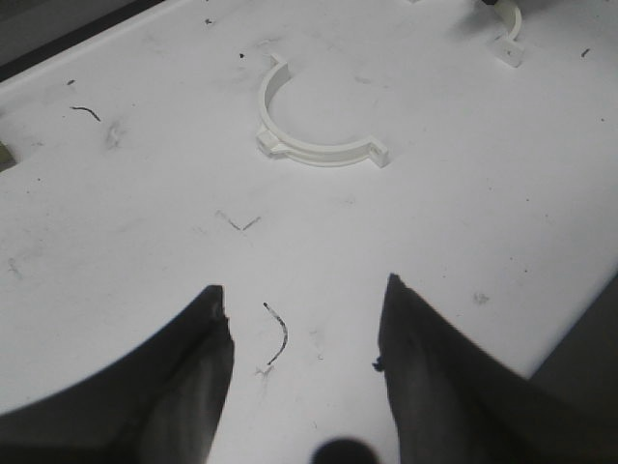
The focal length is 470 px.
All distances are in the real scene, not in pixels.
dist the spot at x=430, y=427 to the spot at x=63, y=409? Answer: roughly 6.1 cm
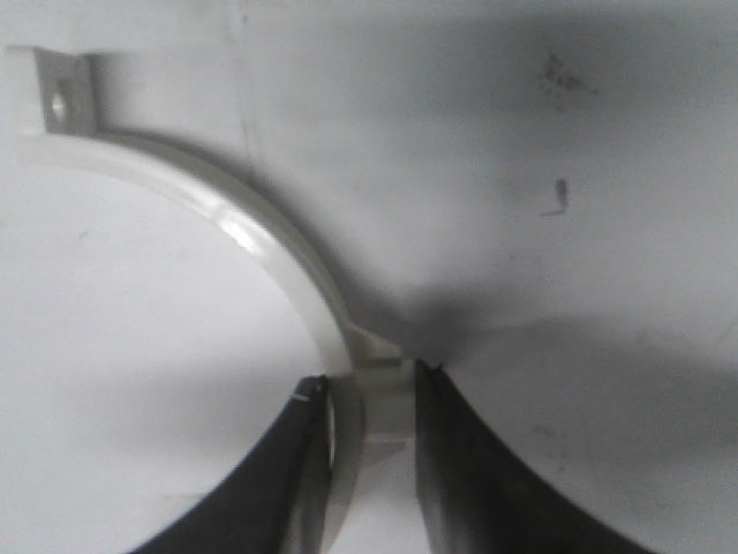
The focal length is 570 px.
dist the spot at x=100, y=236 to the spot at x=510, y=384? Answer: roughly 10.1 cm
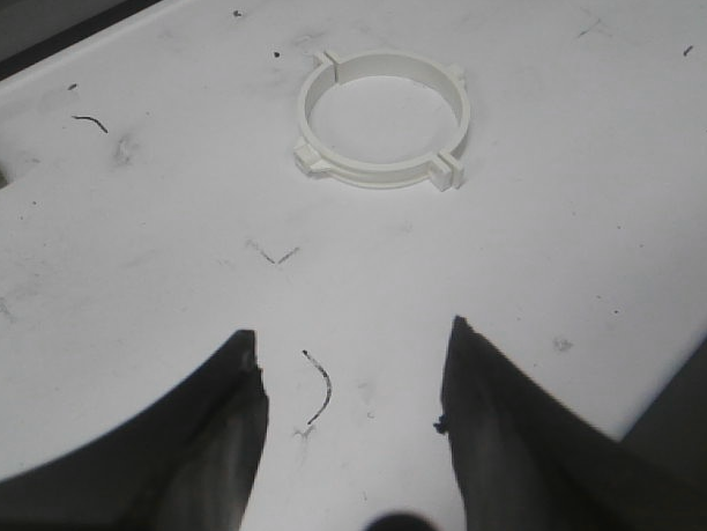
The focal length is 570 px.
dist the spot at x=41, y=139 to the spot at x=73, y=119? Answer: roughly 2.7 cm
